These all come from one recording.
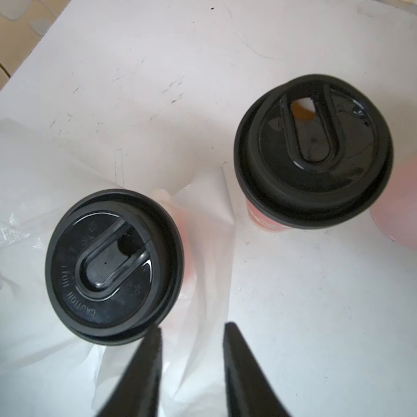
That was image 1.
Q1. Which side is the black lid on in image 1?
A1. Left

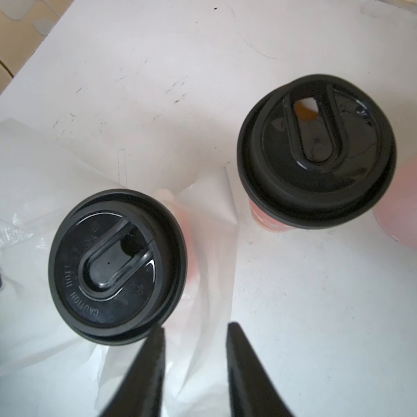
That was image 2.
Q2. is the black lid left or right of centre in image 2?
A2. Left

